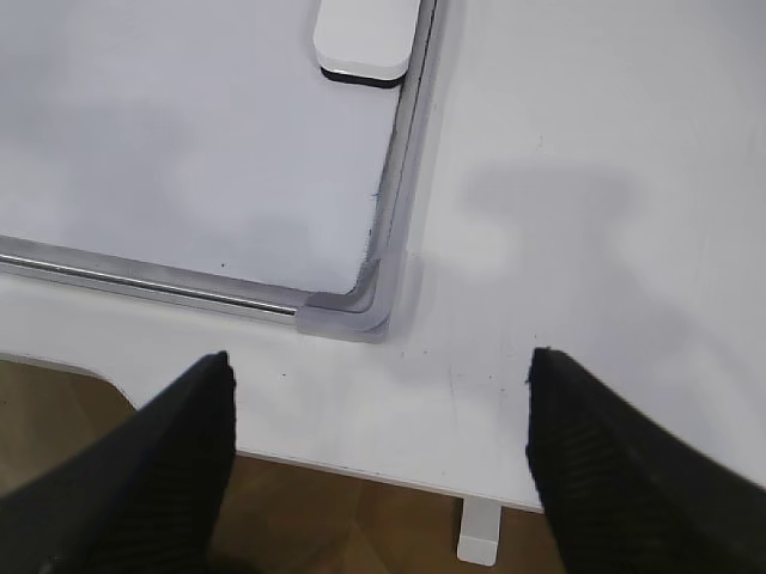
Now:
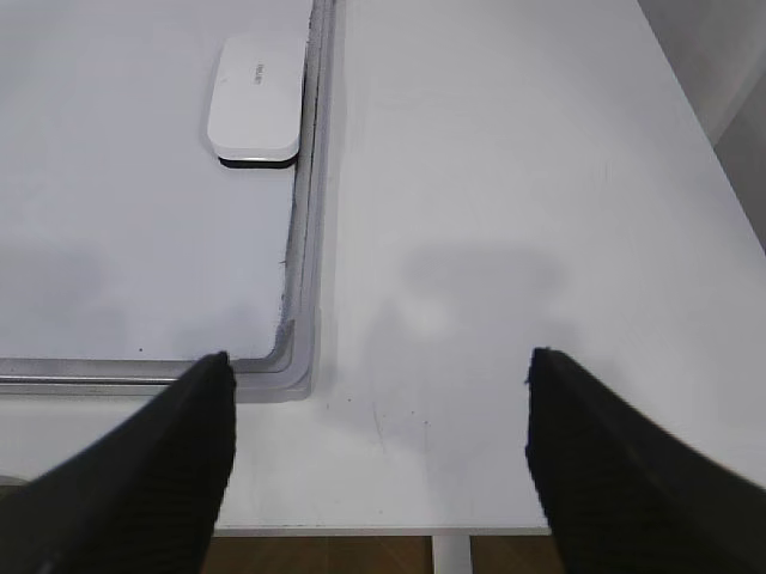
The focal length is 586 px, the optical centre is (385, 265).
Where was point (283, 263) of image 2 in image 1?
[374, 196]
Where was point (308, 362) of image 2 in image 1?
[388, 308]
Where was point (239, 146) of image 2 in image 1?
[345, 58]
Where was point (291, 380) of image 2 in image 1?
[369, 324]
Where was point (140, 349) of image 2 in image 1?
[222, 265]
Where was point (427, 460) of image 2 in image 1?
[499, 430]
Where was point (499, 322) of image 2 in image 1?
[600, 295]
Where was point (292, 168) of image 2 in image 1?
[397, 89]
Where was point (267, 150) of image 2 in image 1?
[374, 66]
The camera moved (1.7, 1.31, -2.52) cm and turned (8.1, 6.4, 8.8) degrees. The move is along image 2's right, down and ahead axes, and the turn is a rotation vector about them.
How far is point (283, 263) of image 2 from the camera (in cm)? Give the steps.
Match in image 1: (374, 196)
Lens distortion: small
With the camera's turn undone = (374, 196) rotated by (-8.1, -6.4, -8.8) degrees = (304, 286)
Parallax in y = 286 - 263 = 23 px
Pixels from centre = 286 - 265 = 21 px
Depth = (focal length * move down - pixels from centre * move ahead) / parallax = (586 * 1.31 - 21 * (-2.52)) / 23 = (767.66 - (-52.92)) / 23 = 820.58 / 23 = 35.7 cm
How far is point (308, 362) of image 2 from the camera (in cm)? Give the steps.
Match in image 1: (388, 308)
Lens distortion: small
With the camera's turn undone = (388, 308) rotated by (-8.1, -6.4, -8.8) degrees = (335, 397)
Parallax in y = 397 - 362 = 35 px
Pixels from centre = 397 - 265 = 132 px
Depth = (focal length * move down - pixels from centre * move ahead) / parallax = (586 * 1.31 - 132 * (-2.52)) / 35 = (767.66 - (-332.64)) / 35 = 1100.3 / 35 = 31.4 cm
